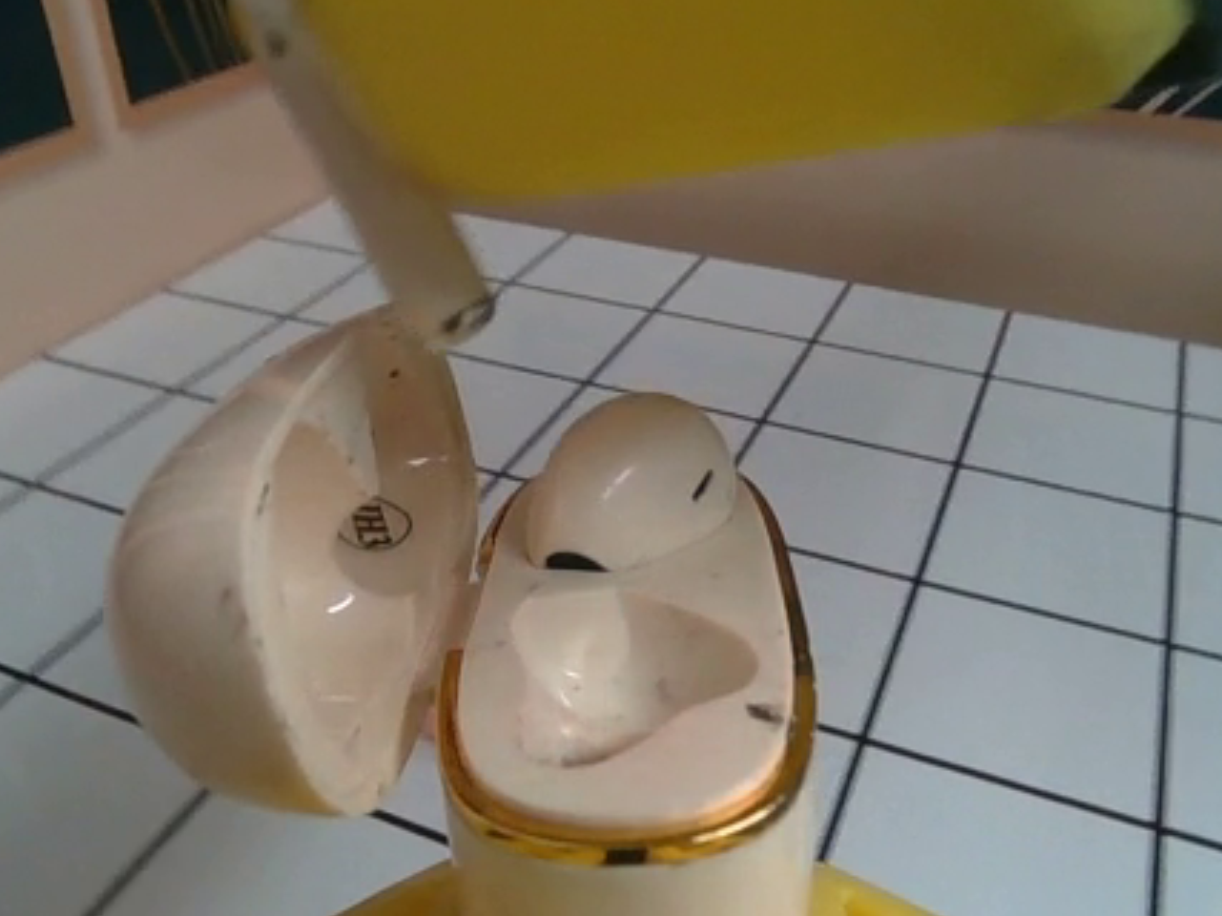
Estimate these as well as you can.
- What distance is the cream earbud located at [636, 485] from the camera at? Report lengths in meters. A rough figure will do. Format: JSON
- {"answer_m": 0.08}
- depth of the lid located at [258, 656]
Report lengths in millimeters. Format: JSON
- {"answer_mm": 67}
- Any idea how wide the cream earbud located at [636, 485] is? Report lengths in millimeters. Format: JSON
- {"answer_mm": 16}
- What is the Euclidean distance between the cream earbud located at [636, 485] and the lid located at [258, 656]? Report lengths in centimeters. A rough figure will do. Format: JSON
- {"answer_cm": 3}
